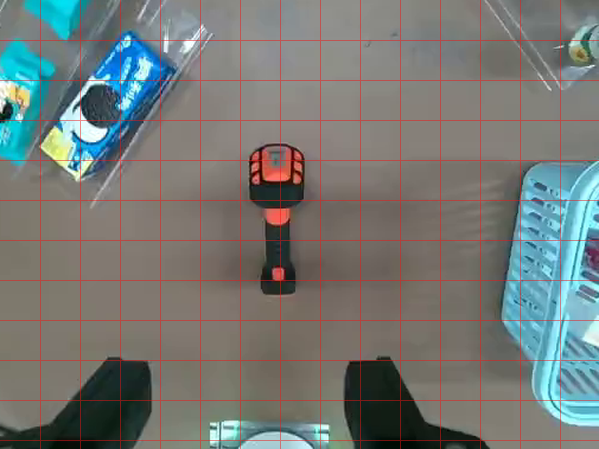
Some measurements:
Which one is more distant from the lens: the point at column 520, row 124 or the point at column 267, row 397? The point at column 267, row 397.
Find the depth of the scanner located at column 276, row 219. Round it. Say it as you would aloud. Fifty-eight centimetres.
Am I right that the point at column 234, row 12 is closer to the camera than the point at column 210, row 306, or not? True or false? True.
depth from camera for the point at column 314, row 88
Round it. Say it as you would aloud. Sixty-one centimetres.
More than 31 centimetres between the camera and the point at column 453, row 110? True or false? True.
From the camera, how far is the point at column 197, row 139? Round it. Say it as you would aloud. Sixty-two centimetres.
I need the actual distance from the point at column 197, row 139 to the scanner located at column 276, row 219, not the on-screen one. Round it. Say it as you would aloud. Sixteen centimetres.
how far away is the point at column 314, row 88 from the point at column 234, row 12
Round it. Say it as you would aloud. Fourteen centimetres.
